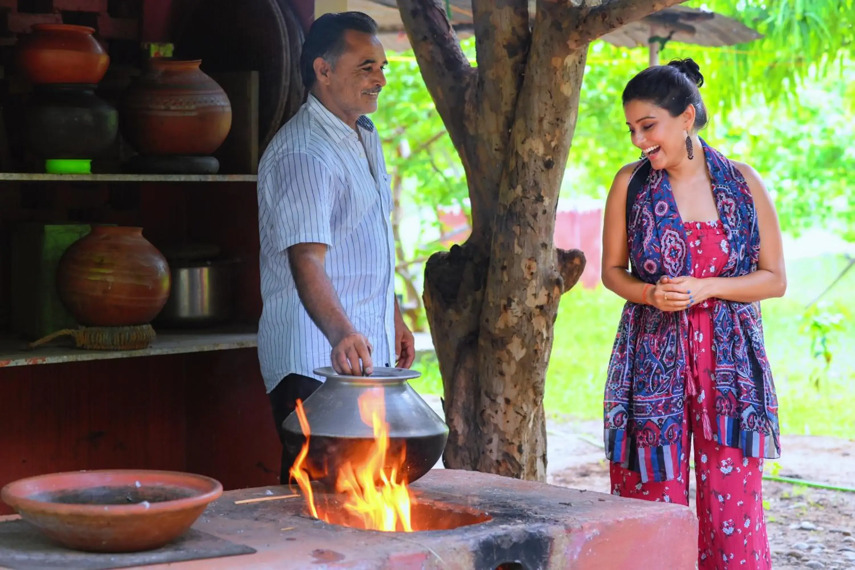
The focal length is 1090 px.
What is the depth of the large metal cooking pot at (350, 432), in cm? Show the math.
Opposite edges: (278, 429), (448, 429)
Real size ~ 38.4 cm
Size in pixels = 448 - 278 = 170 px
Distance = focal length * real size / size in pixels = 1090 * 38.4 / 170 = 246.2 cm
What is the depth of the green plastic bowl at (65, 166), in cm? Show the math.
Opposite edges: (45, 166), (91, 166)
Real size ~ 14.7 cm
Size in pixels = 91 - 45 = 46 px
Distance = focal length * real size / size in pixels = 1090 * 14.7 / 46 = 348.3 cm
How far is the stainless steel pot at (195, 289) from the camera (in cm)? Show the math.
Opposite edges: (158, 314), (232, 314)
Real size ~ 26.6 cm
Size in pixels = 232 - 158 = 74 px
Distance = focal length * real size / size in pixels = 1090 * 26.6 / 74 = 391.8 cm
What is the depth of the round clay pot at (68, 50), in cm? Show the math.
Opposite edges: (16, 54), (108, 56)
Real size ~ 29.1 cm
Size in pixels = sqrt((108 - 16)**2 + (56 - 54)**2) = 92 px
Distance = focal length * real size / size in pixels = 1090 * 29.1 / 92 = 344.8 cm
